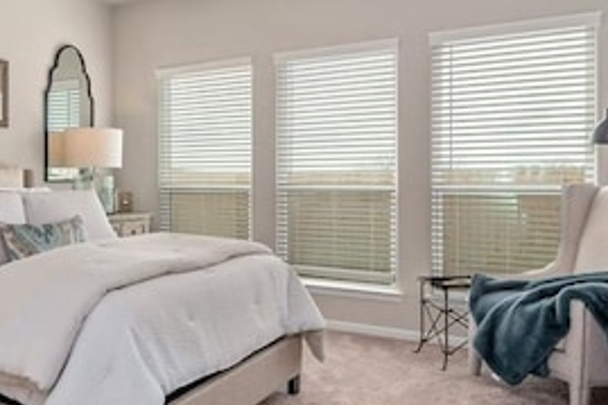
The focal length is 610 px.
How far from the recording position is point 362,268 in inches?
187

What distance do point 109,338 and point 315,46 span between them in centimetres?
329

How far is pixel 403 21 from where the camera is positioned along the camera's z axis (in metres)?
4.49

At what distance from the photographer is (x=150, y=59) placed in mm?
5207

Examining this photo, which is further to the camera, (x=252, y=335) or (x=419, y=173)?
(x=419, y=173)

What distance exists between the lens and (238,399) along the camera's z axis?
2.64 metres

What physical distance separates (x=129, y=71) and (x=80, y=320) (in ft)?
12.4

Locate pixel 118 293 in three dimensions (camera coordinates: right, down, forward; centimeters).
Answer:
(-65, 32, 205)

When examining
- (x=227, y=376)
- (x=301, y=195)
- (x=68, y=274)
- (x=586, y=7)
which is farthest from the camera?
(x=301, y=195)

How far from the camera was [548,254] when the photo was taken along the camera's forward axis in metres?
4.34

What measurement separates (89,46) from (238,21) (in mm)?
1313

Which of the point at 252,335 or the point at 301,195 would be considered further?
the point at 301,195

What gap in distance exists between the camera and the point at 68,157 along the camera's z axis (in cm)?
433

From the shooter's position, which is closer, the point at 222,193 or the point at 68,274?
the point at 68,274

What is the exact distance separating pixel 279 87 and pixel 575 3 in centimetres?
191

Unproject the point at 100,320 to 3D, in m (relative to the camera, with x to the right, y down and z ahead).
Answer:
(-0.67, 0.39, 1.94)

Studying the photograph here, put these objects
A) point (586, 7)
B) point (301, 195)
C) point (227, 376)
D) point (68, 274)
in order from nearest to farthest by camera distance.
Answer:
point (68, 274) < point (227, 376) < point (586, 7) < point (301, 195)

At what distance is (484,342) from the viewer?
339 cm

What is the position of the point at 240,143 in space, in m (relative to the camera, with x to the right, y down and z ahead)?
(-0.55, -0.48, 5.03)

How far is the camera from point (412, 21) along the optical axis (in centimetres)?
447

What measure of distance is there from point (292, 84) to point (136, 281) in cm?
298

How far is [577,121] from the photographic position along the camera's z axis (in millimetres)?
4247

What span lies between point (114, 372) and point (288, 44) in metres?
3.42
